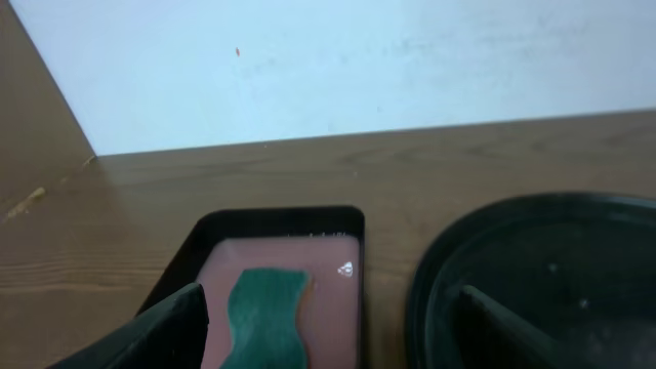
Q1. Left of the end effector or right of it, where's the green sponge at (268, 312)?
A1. Left, that's it.

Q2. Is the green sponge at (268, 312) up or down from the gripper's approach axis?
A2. Move down.

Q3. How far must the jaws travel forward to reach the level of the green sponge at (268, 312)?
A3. 5.0 in ahead.

